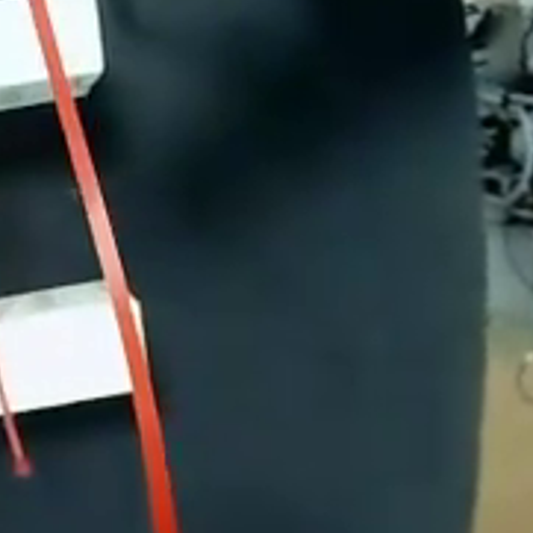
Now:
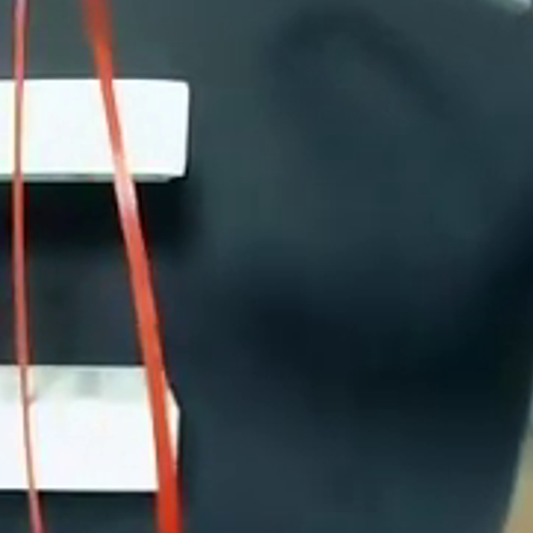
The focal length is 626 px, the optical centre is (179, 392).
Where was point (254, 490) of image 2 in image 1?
[229, 387]
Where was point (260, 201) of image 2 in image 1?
[182, 100]
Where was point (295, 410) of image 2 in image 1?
[255, 299]
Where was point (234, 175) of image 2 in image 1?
[152, 74]
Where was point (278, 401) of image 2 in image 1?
[236, 293]
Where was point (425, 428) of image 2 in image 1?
[386, 299]
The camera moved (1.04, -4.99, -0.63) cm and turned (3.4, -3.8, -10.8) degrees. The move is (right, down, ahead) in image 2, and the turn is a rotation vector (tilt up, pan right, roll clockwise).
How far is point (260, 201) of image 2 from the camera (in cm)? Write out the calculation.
Match in image 1: (182, 100)
Lens distortion: too large to triangulate
Estimated depth ≈ 50.3 cm
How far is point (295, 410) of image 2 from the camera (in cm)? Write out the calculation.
Match in image 1: (255, 299)
Lens distortion: small
With the camera's turn undone = (255, 299) rotated by (-3.4, 3.8, 10.8) degrees = (309, 355)
Shift in y = 355 − 410 = -55 px
Pixels from centre = 355 − 392 = -37 px
Depth = (focal length × move down − pixels from centre × move ahead) ÷ shift = (626 × (-4.99) − (-37) × (-0.63)) ÷ (-55) = (-3123.74 − 23.31) ÷ (-55) = -3147.05 ÷ (-55) = 57.2 cm
